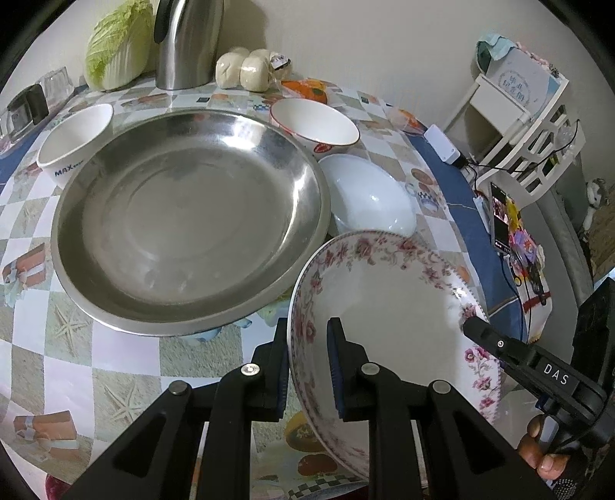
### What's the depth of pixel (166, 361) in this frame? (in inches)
5.7 inches

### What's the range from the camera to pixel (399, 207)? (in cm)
23.8 centimetres

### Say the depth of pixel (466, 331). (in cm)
15.9 centimetres

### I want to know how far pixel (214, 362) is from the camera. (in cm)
15.7 centimetres

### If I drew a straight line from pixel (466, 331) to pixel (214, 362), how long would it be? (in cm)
20.4 centimetres

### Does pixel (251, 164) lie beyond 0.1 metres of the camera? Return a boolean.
True

